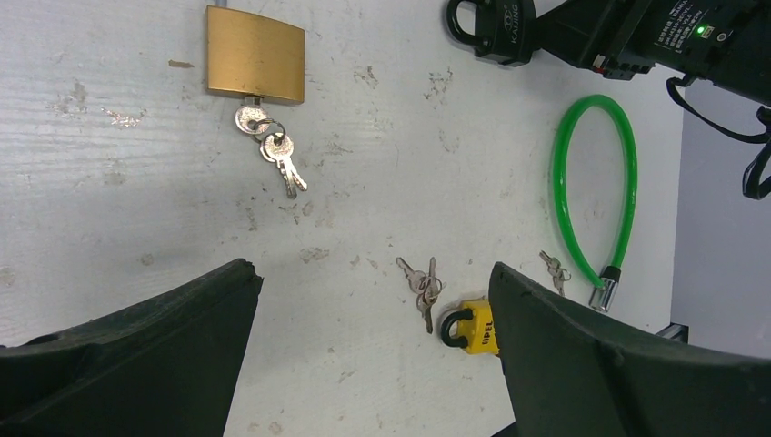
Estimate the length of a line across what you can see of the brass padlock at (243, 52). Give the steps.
True size ≈ 5.5 cm
Edge pixels: (207, 48), (303, 60)
Apparent size = √((303 − 207)² + (60 − 48)²) = 97 px
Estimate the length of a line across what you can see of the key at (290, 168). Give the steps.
True size ≈ 4.1 cm
Edge pixels: (270, 135), (303, 190)
Apparent size = √((303 − 270)² + (190 − 135)²) = 64 px
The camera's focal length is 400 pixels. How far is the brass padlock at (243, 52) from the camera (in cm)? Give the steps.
Depth = focal length × true size / apparent size = 400 × 5.5 / 97 = 22.7 cm
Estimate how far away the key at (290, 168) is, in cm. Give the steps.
Depth = focal length × true size / apparent size = 400 × 4.1 / 64 = 25.6 cm
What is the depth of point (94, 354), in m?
0.067
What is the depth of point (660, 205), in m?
0.595
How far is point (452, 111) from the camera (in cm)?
33.6
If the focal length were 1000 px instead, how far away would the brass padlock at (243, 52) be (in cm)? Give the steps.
Depth = focal length × true size / apparent size = 1000 × 5.5 / 97 = 56.7 cm
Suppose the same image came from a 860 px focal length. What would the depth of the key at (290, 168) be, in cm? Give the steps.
Depth = focal length × true size / apparent size = 860 × 4.1 / 64 = 55.1 cm
